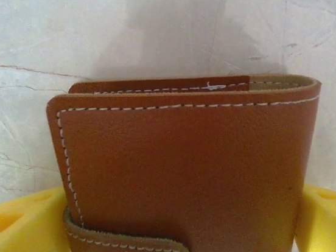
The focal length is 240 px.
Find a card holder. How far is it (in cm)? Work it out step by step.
Position in the image: (185, 160)
Edges: (58, 163), (306, 163)
Apparent size = 306 − 58 = 248 px
True size ≈ 6.6 cm
Depth = focal length × true size ÷ apparent size = 240 × 6.6 ÷ 248 = 6.4 cm
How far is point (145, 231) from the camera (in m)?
0.067
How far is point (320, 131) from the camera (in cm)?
8.6
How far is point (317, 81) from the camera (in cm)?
6.5
